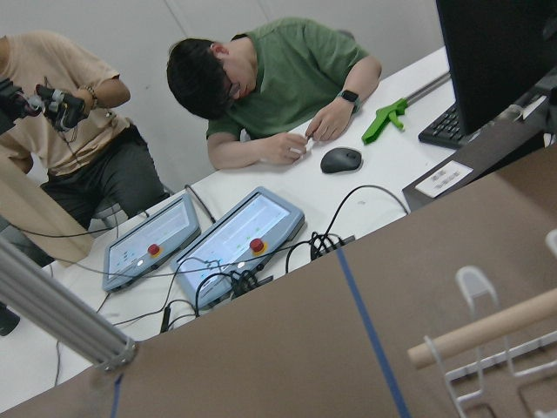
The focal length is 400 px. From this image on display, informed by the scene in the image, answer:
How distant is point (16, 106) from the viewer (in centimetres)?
102.8

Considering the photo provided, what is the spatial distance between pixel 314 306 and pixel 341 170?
0.454m

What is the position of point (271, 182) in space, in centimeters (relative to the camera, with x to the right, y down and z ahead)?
(-2.2, -6.7, 106.2)

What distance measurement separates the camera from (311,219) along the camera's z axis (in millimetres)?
863

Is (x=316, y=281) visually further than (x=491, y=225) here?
Yes

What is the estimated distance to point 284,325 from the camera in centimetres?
55.5

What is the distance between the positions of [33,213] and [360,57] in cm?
107.6

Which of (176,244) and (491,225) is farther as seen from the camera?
(176,244)

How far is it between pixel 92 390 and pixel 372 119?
2.800ft

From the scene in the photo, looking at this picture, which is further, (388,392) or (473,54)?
(473,54)

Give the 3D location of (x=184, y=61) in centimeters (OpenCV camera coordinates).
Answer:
(-26.7, -41.3, 113.6)

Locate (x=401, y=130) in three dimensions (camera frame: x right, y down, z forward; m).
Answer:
(0.286, -0.182, 0.945)

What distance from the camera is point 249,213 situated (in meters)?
0.942

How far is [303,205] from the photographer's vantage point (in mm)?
915

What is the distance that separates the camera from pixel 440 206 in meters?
0.573

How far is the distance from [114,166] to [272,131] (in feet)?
2.085

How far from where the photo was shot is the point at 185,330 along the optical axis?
64.2cm

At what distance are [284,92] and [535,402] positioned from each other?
3.609 ft

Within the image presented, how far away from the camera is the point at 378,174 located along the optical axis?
2.851ft

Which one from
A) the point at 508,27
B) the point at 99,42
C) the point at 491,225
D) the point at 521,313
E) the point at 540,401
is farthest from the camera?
the point at 99,42

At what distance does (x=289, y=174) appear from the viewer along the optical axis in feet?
3.438

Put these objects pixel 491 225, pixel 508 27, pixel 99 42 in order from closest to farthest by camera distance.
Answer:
pixel 491 225 < pixel 508 27 < pixel 99 42

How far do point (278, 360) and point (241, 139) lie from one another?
1.048 meters
